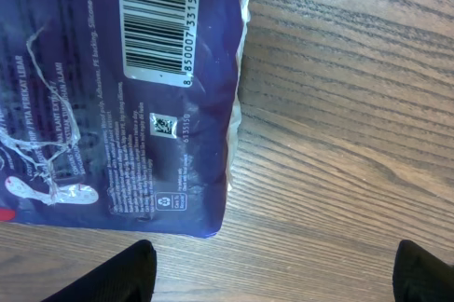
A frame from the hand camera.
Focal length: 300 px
From the hand's current position, the barcode located at (158, 3) is to the left.
For the fingertips to be even with the barcode located at (158, 3), the arm must advance 12mm.
The up/down move of the end effector in its own frame that lines it up with the barcode located at (158, 3) is 72mm up.
